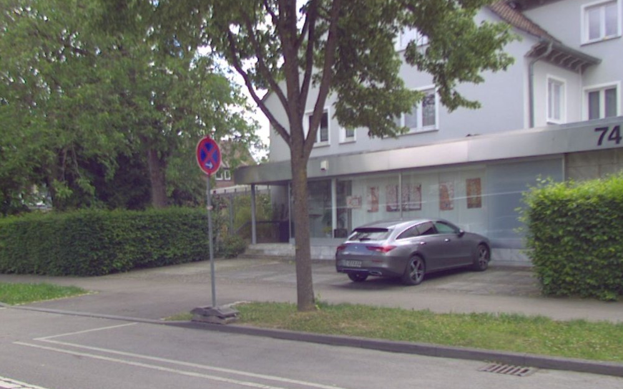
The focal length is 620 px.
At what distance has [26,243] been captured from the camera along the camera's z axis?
861 inches

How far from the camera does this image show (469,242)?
51.0 feet

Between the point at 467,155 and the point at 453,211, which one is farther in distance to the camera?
the point at 453,211

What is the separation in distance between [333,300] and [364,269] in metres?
1.76

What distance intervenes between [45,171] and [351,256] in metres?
20.6

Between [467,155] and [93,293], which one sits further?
[467,155]

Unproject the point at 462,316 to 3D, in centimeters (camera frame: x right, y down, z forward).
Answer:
(217, 174, 934)

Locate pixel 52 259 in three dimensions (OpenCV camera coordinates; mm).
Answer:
(-9070, 2214, 20856)

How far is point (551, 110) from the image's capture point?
68.4ft

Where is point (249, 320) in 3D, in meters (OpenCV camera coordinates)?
(-1.00, 1.97, 9.83)

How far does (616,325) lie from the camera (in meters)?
8.25

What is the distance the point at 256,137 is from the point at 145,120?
23.6 feet

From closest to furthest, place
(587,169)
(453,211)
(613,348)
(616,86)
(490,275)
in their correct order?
1. (613,348)
2. (490,275)
3. (587,169)
4. (453,211)
5. (616,86)

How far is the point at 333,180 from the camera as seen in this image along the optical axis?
77.9 feet

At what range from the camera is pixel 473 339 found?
7.85m

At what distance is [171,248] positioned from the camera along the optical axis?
2197cm

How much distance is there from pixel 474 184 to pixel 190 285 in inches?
328

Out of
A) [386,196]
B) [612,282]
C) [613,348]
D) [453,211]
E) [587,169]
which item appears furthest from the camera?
[386,196]

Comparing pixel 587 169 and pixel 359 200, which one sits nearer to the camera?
pixel 587 169

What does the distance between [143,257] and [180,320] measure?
1178 centimetres

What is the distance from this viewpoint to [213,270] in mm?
19487

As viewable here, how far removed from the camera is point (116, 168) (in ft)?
102

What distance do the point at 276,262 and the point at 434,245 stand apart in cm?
758
